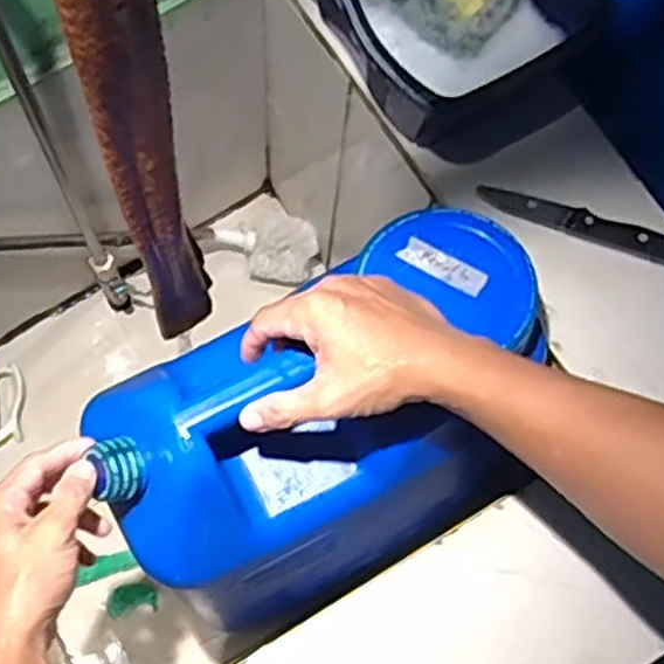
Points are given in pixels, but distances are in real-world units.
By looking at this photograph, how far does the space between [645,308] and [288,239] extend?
444 mm

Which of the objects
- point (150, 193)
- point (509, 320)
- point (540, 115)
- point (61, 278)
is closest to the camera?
point (150, 193)

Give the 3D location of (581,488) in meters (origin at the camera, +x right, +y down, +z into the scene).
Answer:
(0.126, 0.080, 0.423)

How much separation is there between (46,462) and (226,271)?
1.780 feet

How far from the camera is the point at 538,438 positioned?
432 millimetres

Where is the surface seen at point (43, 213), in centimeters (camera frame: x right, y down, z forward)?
(-28.7, -11.6, 80.9)

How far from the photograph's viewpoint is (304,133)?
0.884m

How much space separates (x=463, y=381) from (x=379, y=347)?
2.10 inches

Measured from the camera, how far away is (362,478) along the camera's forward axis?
0.560m

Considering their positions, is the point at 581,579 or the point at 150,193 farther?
the point at 581,579

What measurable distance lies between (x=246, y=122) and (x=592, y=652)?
2.331 feet

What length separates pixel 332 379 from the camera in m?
0.484

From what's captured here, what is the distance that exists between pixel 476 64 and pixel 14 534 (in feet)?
1.527

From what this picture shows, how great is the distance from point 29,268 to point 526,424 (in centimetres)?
65.4

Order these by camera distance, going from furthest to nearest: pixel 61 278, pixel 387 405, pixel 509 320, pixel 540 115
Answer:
1. pixel 61 278
2. pixel 540 115
3. pixel 509 320
4. pixel 387 405

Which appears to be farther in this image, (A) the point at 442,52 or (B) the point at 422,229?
(A) the point at 442,52

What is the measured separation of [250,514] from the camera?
54.2 cm

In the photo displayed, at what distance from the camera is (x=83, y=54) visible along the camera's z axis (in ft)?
1.111

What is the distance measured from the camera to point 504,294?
1.801 ft

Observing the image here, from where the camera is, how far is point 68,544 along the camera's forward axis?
1.471ft

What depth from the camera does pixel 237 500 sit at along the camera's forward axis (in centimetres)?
54.0

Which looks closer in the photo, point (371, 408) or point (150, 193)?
point (150, 193)

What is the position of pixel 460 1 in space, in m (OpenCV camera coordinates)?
(0.092, -0.241, 0.655)
